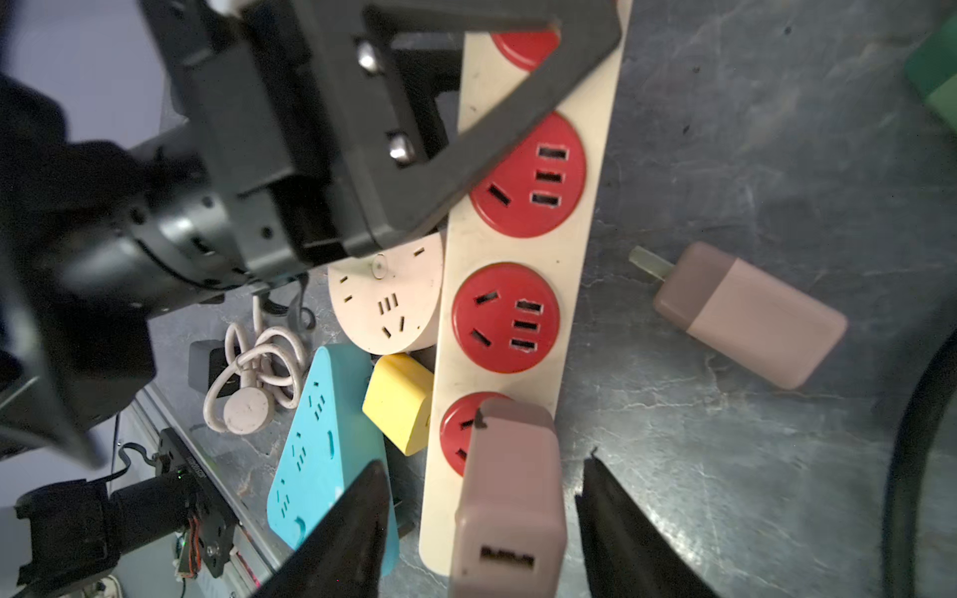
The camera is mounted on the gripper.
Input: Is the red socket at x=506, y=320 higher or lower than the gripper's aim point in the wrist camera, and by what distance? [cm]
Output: 3.2 centimeters up
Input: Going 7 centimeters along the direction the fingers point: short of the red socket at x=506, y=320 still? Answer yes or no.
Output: No
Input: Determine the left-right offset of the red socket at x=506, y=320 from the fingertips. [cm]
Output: 0.7 centimeters to the right
